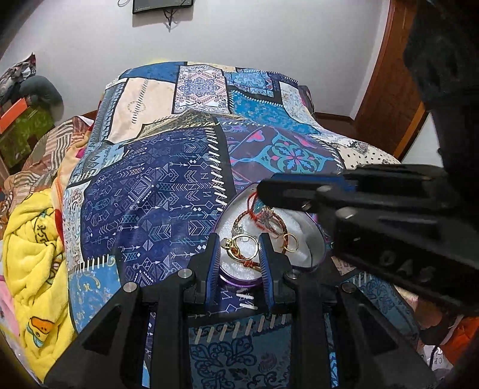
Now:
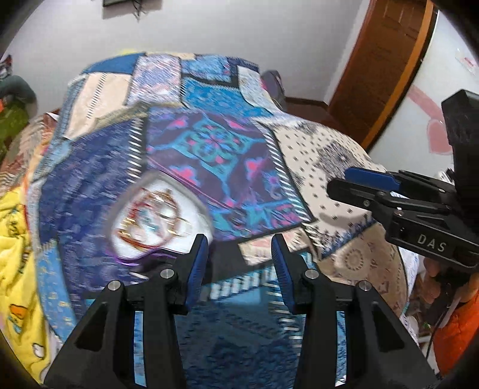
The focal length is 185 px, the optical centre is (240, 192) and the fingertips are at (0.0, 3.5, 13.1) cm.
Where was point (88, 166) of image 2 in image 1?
[159, 172]
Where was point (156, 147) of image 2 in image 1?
[239, 160]
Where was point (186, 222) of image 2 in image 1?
[293, 237]
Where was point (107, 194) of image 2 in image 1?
[189, 206]
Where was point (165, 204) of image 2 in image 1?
[269, 219]
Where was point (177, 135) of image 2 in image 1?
[259, 148]
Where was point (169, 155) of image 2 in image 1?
[253, 168]
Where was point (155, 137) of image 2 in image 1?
[235, 148]
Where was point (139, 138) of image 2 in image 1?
[216, 147]
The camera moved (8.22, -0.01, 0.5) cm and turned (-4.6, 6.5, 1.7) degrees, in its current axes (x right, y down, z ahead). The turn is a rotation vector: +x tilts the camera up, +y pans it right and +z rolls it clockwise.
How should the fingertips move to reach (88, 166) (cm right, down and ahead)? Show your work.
In image 1: (159, 172)
Lens distortion: too large to triangulate
Depth by eye ≈ 17.7 cm
Right of the camera ≈ -19.8 cm
Down from the camera ≈ -3.5 cm
Offset = (right, down, depth) - fingertips = (-19.8, -3.5, 17.7) - (0.0, 3.5, 13.1) = (-19.8, -7.0, 4.6) cm
Would the fingertips close on that exact spot? no
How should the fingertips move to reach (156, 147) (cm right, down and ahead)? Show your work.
In image 1: (239, 160)
Lens distortion: too large to triangulate
Depth by eye ≈ 22.4 cm
Right of the camera ≈ -11.2 cm
Down from the camera ≈ -6.0 cm
Offset = (right, down, depth) - fingertips = (-11.2, -6.0, 22.4) - (0.0, 3.5, 13.1) = (-11.2, -9.5, 9.3) cm
Would the fingertips close on that exact spot? no
